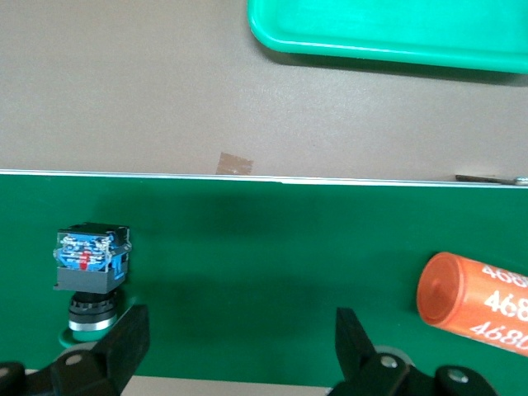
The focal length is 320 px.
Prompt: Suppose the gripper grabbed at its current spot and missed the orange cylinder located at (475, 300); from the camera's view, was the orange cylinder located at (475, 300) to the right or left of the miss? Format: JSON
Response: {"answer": "right"}

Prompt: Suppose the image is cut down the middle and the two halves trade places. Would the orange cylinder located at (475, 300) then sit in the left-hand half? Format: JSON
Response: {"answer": "yes"}

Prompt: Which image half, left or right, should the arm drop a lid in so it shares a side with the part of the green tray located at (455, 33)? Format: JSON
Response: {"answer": "right"}

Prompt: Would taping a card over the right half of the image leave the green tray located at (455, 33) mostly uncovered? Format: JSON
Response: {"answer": "no"}

